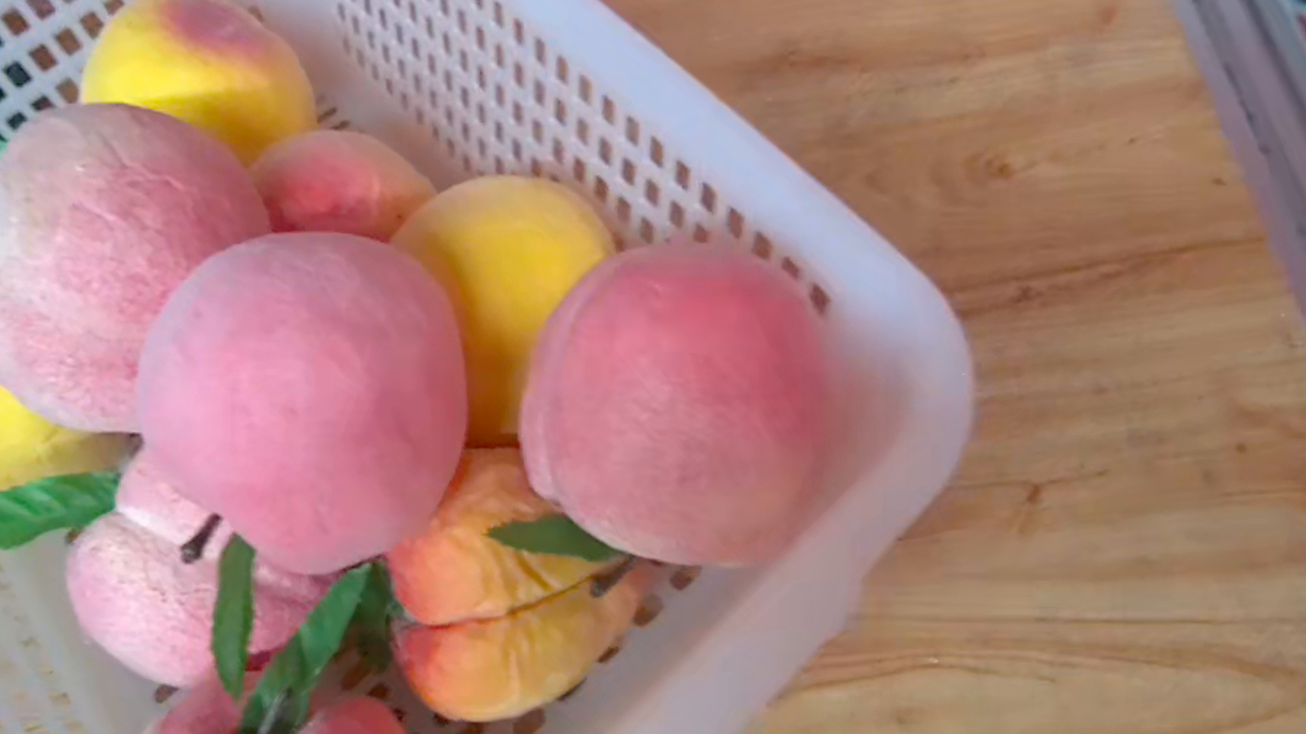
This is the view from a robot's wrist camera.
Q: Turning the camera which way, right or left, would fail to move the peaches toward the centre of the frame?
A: Right
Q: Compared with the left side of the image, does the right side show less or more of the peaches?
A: Less
